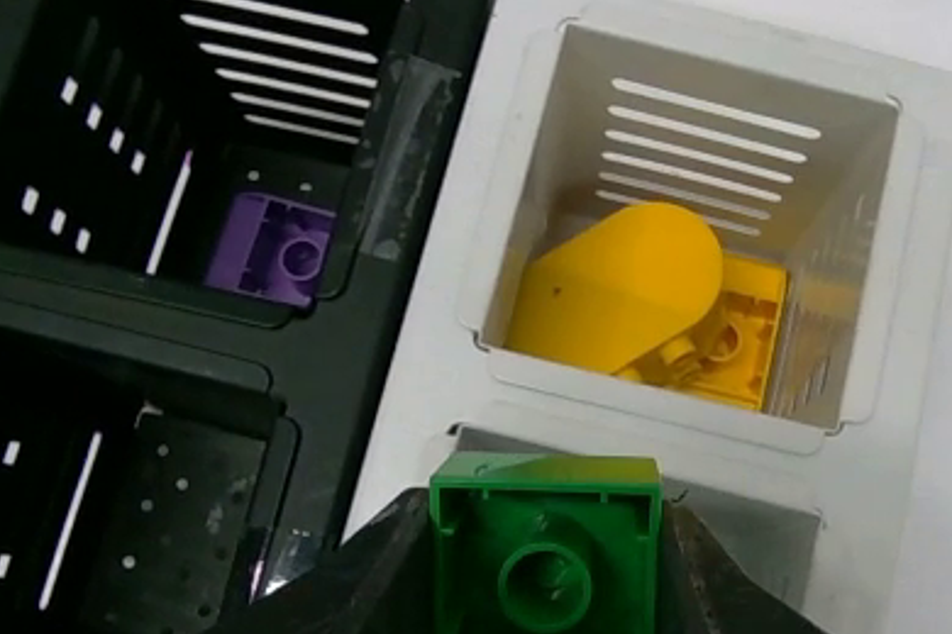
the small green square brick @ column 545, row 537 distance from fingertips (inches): 0.7
